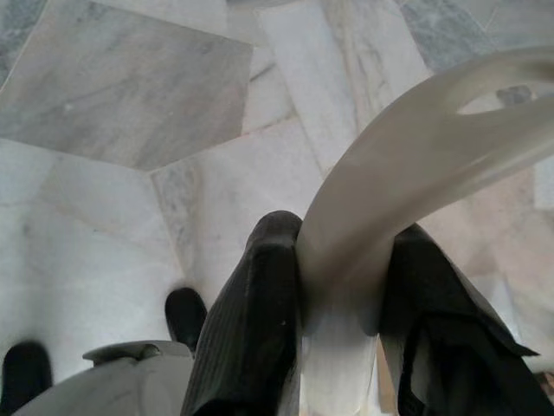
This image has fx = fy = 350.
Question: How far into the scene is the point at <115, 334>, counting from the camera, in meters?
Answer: 0.608 meters

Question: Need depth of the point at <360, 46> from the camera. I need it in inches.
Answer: 30.5 inches

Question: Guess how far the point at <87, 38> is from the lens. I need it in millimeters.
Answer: 683 millimeters

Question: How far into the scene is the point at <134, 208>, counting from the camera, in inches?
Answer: 25.3 inches

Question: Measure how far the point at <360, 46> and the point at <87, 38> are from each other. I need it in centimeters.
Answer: 56.7 centimeters

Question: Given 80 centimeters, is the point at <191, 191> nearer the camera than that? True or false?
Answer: true

